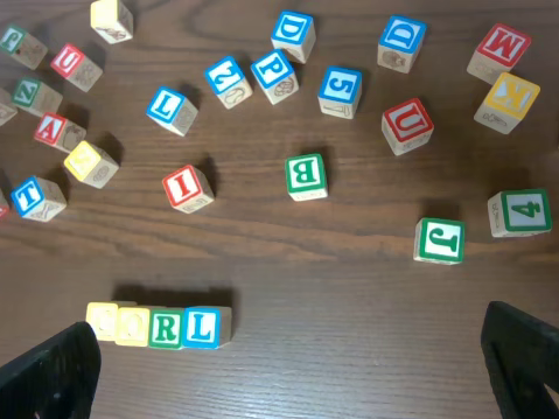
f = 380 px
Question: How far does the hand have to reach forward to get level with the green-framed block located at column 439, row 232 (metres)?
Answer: 0.172 metres

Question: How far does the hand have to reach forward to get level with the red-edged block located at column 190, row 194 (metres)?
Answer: 0.226 metres

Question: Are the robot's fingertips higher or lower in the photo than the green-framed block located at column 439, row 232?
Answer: lower

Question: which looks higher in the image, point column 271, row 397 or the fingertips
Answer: the fingertips

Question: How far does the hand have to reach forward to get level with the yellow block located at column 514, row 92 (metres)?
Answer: 0.224 metres

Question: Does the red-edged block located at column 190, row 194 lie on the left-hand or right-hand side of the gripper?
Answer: left

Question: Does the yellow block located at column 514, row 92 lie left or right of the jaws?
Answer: right

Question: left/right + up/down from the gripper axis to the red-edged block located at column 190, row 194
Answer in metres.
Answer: 0.076 metres to the left, 0.052 metres down

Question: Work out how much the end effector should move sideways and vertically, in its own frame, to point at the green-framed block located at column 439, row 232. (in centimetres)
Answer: 11.6 centimetres to the right, 5.9 centimetres down

